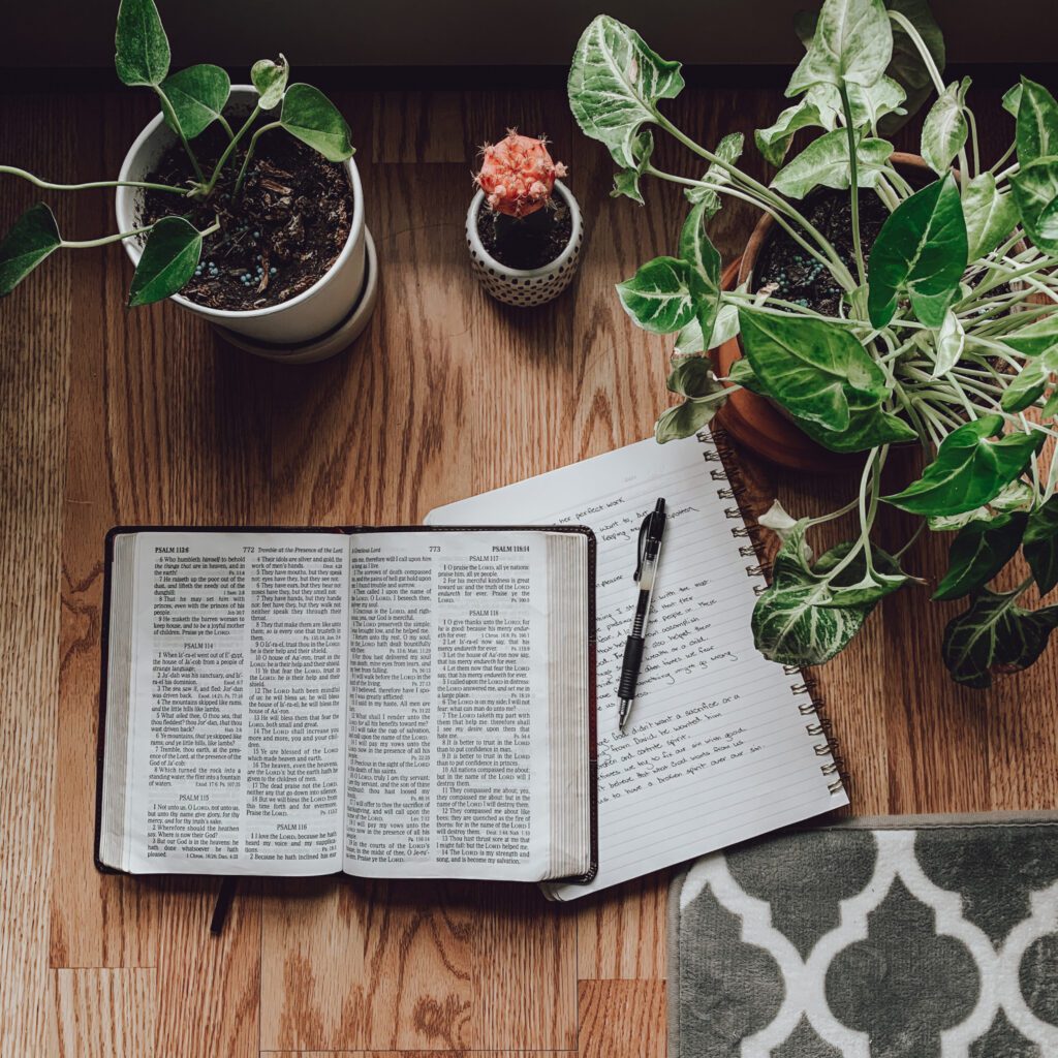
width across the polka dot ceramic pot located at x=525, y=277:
0.072 meters
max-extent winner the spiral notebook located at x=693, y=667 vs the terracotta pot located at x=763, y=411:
The spiral notebook
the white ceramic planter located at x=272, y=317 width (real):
0.149 meters
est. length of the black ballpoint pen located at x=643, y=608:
0.141 meters
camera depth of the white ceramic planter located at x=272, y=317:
0.850 meters
